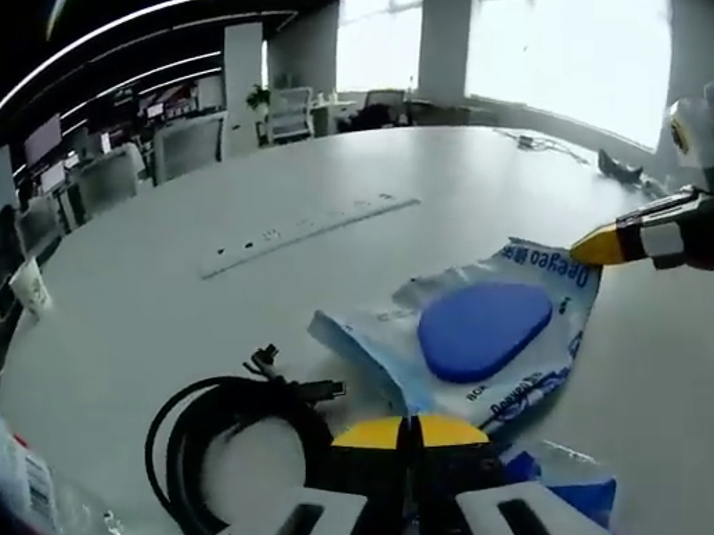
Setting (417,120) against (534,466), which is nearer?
(534,466)

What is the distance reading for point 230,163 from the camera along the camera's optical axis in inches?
27.18

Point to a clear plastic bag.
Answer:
(561, 325)

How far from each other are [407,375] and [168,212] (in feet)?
1.666

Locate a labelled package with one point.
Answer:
(20, 485)

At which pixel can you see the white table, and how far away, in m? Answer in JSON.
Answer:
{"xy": [345, 174], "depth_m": 0.502}

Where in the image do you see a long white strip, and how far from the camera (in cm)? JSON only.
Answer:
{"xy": [310, 235], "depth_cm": 32.0}

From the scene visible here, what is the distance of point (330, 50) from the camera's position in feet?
11.517

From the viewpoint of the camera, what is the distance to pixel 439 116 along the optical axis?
2231mm

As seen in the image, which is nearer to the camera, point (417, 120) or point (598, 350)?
point (598, 350)

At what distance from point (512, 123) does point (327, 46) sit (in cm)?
322.3

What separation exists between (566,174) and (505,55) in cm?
206.7

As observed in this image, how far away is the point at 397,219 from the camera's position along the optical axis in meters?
0.344

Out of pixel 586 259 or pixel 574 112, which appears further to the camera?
pixel 574 112

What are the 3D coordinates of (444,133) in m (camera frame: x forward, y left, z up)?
(0.915, -0.289, 0.475)

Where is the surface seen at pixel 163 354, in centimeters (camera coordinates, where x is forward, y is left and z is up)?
(19.0, 15.7, -6.4)

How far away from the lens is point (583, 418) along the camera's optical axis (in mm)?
122

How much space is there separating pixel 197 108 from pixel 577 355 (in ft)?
19.123

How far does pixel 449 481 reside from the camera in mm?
59

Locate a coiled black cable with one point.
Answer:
[227, 436]

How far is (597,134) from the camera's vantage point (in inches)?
55.09

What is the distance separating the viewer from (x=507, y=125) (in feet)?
6.573
